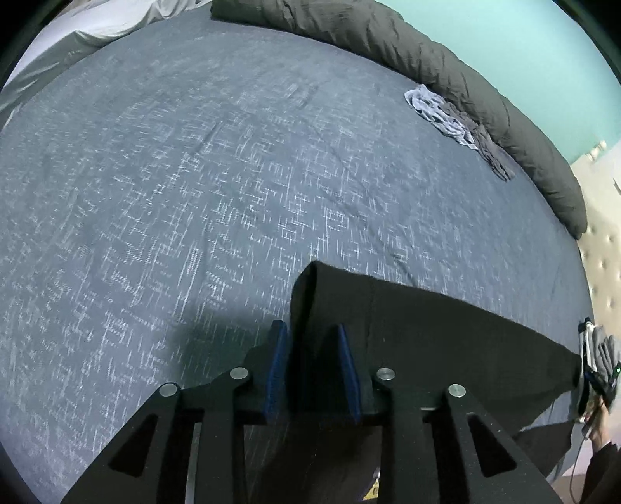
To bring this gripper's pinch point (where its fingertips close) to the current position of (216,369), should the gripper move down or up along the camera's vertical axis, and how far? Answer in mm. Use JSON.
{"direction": "down", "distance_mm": 35}

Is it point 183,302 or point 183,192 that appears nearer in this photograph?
point 183,302

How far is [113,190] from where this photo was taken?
0.152 m

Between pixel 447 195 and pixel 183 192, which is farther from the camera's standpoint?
pixel 447 195

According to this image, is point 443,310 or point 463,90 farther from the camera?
point 463,90

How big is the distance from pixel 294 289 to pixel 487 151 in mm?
682

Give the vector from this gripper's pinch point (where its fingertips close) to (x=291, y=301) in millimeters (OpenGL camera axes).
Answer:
(-14, 8, -41)

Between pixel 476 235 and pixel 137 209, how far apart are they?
42.3 cm

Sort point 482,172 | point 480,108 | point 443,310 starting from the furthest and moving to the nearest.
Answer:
point 480,108 → point 482,172 → point 443,310

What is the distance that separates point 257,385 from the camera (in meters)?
0.074

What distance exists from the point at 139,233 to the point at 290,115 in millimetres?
228

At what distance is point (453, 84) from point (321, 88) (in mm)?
495

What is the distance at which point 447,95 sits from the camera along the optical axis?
499 mm

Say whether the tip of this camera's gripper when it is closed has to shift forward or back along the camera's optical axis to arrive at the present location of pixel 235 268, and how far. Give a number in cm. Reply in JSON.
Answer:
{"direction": "forward", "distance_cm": 4.0}

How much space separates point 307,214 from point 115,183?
0.187 m

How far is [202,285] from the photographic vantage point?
157 millimetres

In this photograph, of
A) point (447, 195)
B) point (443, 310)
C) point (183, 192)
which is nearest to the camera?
point (183, 192)

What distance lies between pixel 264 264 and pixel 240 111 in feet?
0.666

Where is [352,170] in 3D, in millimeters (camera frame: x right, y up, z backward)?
(46, 107, -255)

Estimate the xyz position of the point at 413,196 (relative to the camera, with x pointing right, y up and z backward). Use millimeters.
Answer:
(128, 85, -275)

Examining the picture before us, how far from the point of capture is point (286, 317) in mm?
170

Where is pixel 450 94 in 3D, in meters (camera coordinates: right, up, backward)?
(0.418, 0.511, -0.489)

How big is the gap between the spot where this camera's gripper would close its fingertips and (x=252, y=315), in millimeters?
52

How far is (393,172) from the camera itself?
0.282m

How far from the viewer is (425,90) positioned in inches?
19.41

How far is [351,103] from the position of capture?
1.068 ft

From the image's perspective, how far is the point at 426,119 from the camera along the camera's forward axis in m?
0.400
